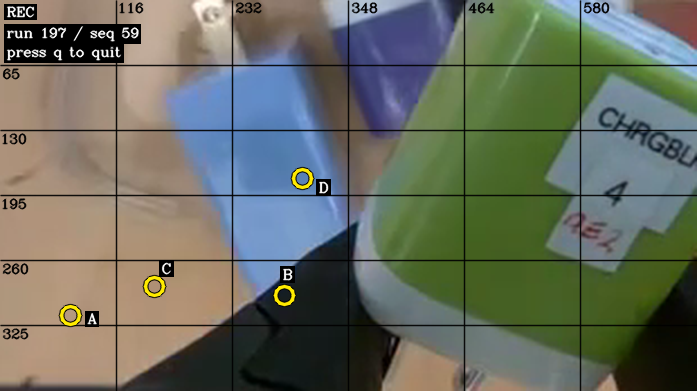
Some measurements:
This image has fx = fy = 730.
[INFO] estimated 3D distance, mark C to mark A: 2.4 centimeters.
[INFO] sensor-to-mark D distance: 15.1 centimeters.
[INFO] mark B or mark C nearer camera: Mark B.
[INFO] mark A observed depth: 21.6 centimeters.
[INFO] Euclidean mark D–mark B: 7.4 centimeters.
